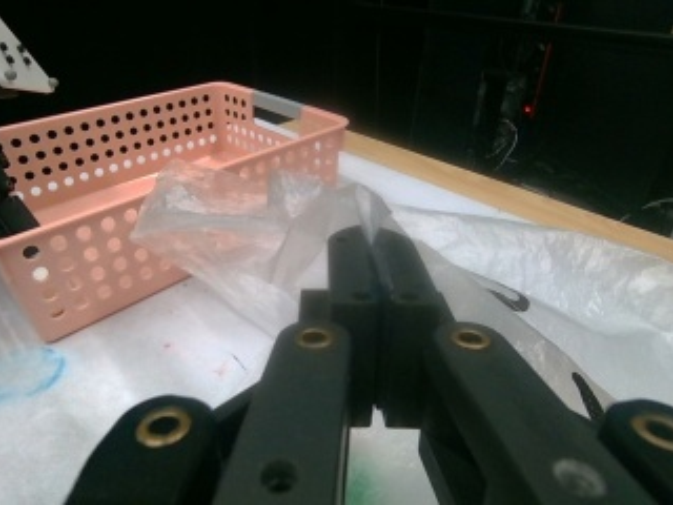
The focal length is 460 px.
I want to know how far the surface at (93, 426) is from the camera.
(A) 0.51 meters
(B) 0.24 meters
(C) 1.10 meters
(B)

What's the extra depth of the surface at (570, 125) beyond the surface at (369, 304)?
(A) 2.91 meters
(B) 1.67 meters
(B)

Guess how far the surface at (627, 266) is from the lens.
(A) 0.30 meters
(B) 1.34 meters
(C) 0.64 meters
(A)

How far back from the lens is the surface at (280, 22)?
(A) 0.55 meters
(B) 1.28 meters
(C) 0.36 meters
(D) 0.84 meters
(B)

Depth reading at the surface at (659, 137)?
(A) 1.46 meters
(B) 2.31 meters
(A)

